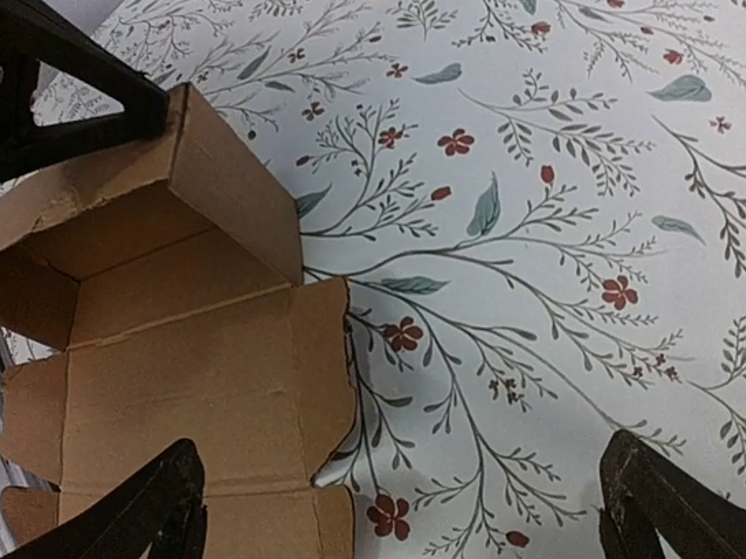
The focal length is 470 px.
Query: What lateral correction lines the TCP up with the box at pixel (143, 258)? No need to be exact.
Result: Estimate: 6 in to the left.
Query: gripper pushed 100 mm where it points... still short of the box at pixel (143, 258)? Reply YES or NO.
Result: YES.
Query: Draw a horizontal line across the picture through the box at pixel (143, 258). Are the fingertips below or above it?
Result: In the picture, the fingertips are below the box at pixel (143, 258).
